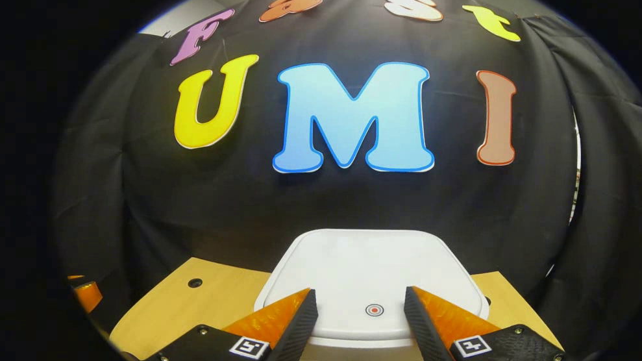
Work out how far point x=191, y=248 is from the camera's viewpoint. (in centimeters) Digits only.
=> 61.6
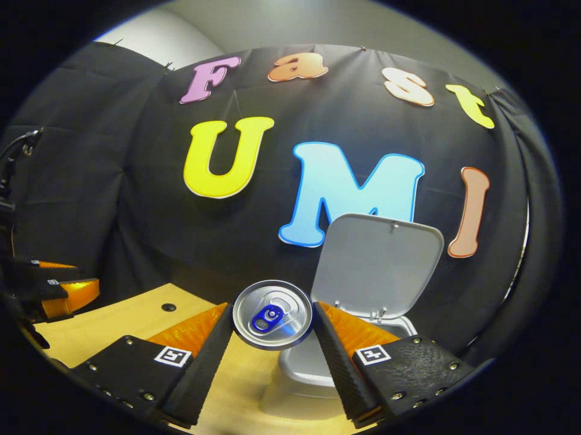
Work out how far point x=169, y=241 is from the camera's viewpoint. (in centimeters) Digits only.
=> 60.4
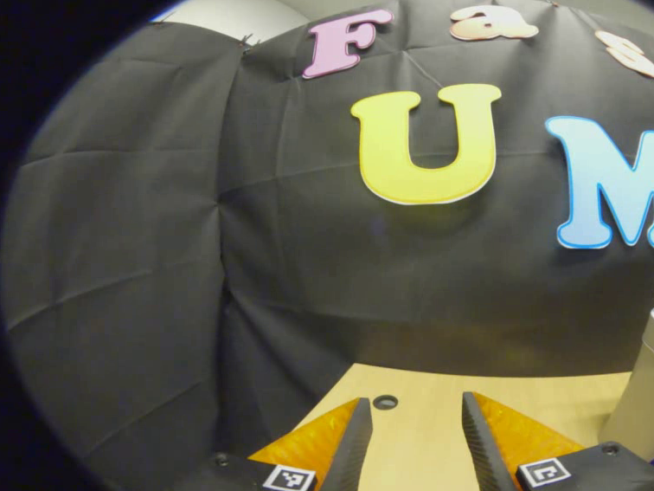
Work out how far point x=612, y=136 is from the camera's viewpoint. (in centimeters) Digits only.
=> 30.8
